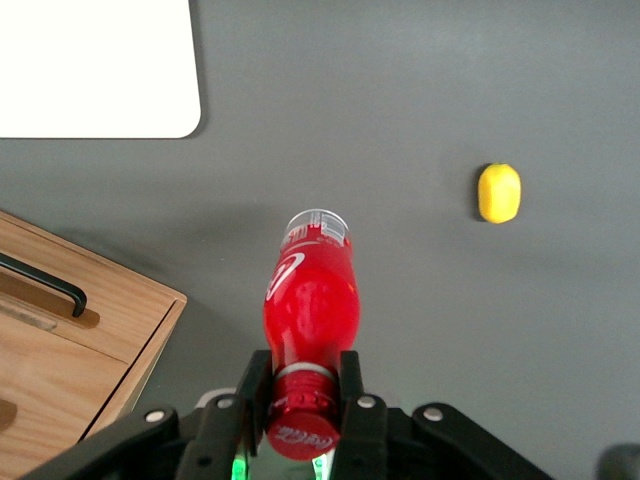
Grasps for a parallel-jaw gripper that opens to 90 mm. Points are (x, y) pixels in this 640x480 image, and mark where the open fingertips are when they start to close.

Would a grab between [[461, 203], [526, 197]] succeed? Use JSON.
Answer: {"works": true}

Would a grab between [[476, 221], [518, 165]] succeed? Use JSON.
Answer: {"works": true}

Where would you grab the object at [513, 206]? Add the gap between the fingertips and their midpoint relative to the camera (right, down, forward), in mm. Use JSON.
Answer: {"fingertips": [[466, 194], [521, 183]], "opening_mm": 74, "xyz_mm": [229, -69, 519]}

